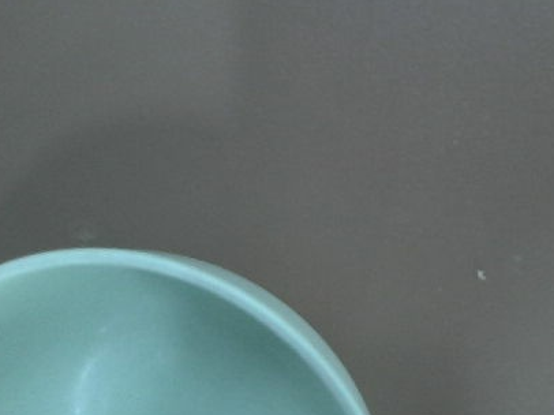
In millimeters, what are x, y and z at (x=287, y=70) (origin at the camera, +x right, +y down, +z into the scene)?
(3, -42, 190)

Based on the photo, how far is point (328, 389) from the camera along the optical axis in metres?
0.195

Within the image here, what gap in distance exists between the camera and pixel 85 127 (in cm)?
20.3

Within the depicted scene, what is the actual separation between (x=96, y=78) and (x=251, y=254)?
0.073 m

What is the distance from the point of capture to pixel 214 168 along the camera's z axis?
0.649 ft

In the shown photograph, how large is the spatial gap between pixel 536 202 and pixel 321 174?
0.213 feet

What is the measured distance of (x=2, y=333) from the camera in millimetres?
187

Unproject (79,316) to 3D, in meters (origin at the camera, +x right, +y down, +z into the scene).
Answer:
(-0.058, 0.032, 0.194)

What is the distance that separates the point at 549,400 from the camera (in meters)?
0.189

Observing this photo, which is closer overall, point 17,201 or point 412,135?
point 412,135

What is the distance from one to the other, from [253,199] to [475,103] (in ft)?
0.241

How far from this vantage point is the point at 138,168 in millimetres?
202

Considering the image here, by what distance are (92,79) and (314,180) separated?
0.250 ft

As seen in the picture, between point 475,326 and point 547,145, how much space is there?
0.059 meters

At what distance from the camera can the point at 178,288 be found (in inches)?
7.65

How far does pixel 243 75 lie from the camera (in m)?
0.192

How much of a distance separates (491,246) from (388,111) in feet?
0.168

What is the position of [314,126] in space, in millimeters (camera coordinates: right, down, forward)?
(11, -25, 191)

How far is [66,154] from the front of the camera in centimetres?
20.6

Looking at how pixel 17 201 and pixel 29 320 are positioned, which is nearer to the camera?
pixel 29 320
